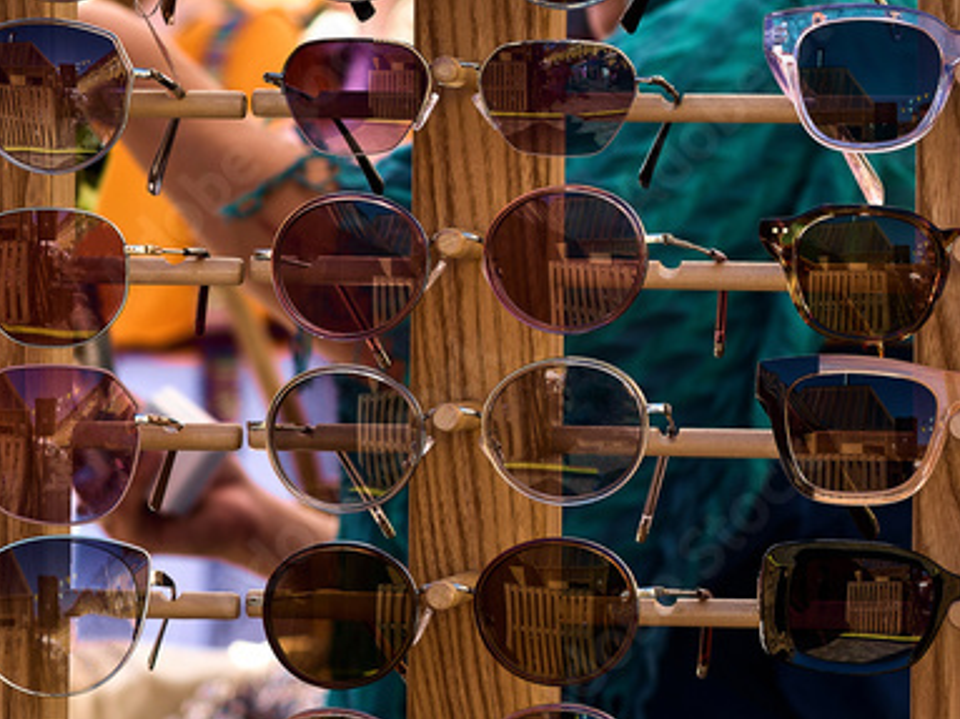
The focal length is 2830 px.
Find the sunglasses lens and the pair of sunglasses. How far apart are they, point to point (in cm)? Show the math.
Sunglasses lens: pixel (53, 442), depth: about 93.3 cm
Pair of sunglasses: pixel (507, 610), depth: about 92.1 cm
Gap in the image plane: about 15.9 cm
Depth gap = 93.3 - 92.1 = 1.2 cm
Total distance = sqrt(gap in the image plane^2 + depth gap^2) = sqrt(15.9^2 + 1.2^2) = 15.9 cm
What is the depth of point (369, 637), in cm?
92.6
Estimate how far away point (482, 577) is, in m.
0.92
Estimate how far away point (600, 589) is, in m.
0.92
